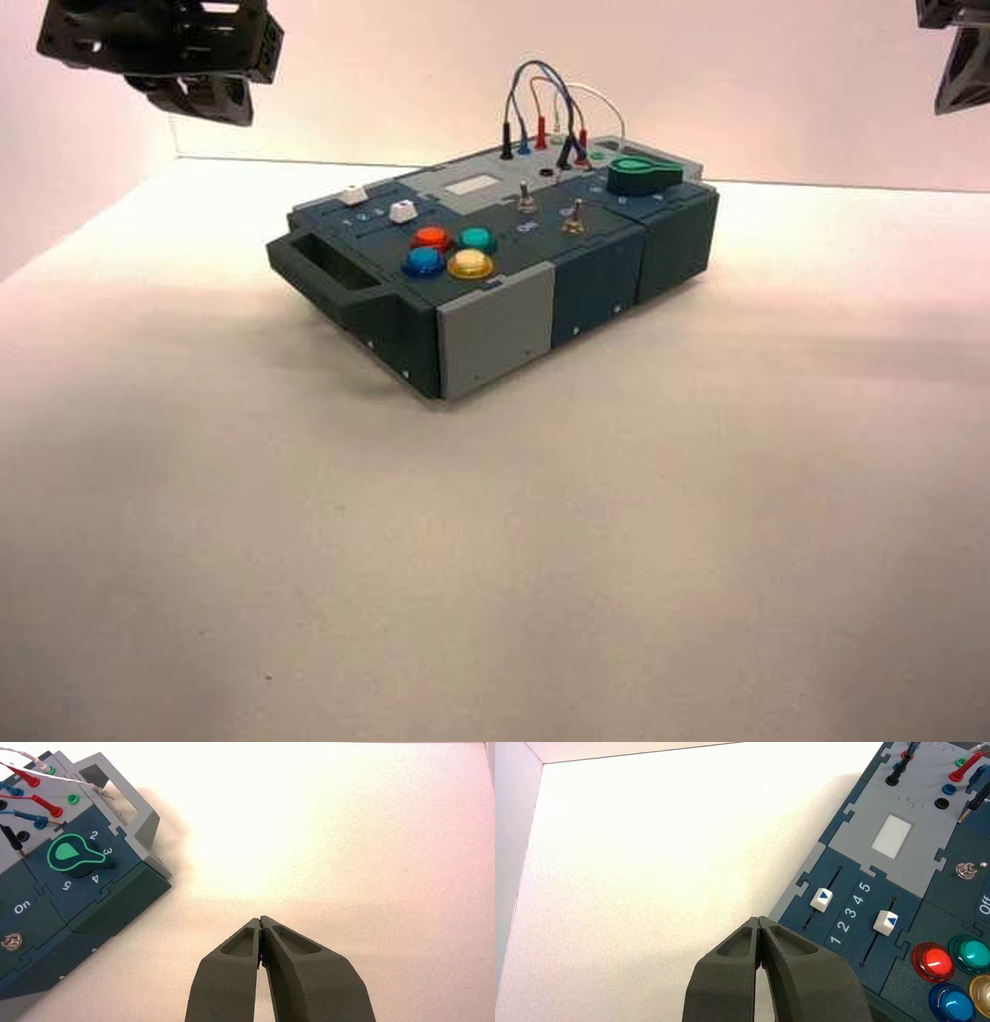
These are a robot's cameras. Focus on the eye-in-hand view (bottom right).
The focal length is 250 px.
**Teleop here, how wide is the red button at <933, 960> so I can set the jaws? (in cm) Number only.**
2.9

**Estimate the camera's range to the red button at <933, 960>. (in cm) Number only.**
20.1

